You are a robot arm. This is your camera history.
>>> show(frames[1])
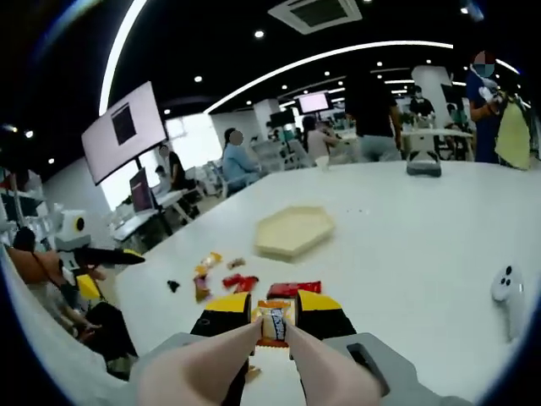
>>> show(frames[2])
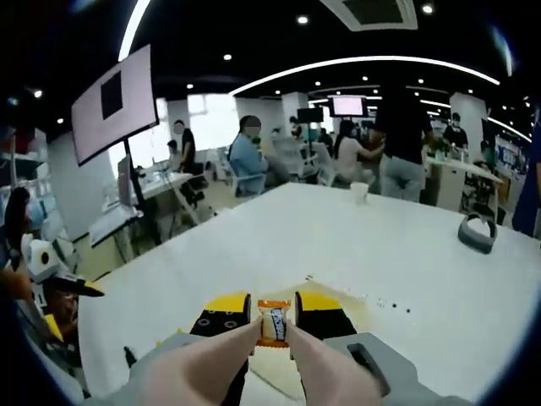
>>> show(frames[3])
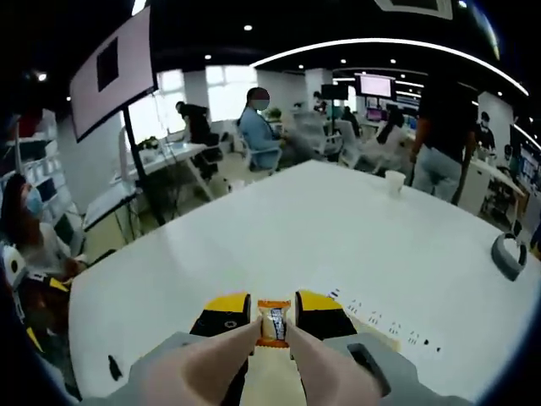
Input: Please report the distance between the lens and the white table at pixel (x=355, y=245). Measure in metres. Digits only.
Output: 0.359
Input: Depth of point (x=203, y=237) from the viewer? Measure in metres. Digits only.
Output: 0.432
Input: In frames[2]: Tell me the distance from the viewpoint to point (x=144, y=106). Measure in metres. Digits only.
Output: 0.424
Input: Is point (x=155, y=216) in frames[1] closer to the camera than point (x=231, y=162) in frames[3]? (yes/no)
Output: yes
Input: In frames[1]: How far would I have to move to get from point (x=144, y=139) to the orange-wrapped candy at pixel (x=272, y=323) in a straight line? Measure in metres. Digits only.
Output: 0.938
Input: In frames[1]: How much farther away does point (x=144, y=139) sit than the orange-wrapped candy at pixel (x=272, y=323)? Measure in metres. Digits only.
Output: 0.565
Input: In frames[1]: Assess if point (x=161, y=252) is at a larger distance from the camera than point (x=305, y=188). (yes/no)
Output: no
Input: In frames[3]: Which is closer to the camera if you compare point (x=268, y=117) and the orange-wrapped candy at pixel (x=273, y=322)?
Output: orange-wrapped candy at pixel (x=273, y=322)
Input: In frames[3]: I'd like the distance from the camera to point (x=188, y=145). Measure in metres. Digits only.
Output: 2.124
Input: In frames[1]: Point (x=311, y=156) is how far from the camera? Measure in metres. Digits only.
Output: 2.310
